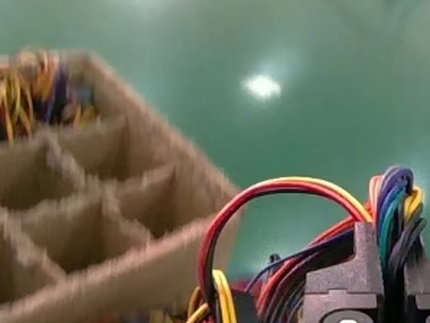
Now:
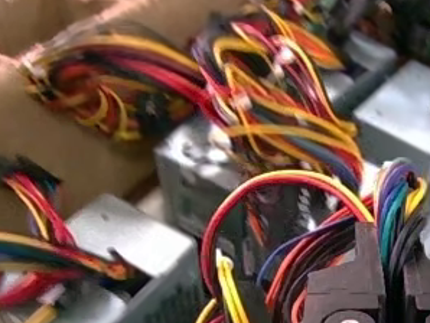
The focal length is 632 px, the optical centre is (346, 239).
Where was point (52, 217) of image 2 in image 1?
out of view
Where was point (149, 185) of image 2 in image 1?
out of view
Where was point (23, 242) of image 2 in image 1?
out of view
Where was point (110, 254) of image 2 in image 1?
out of view
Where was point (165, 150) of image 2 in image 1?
out of view
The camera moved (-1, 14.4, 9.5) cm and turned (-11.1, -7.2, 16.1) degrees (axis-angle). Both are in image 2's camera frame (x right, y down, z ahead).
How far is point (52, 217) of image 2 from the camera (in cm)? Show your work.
In image 1: out of view, so can't triangulate
Depth by eye ≈ 31.6 cm
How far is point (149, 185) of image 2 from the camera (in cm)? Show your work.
In image 1: out of view, so can't triangulate
Depth by eye ≈ 45.2 cm
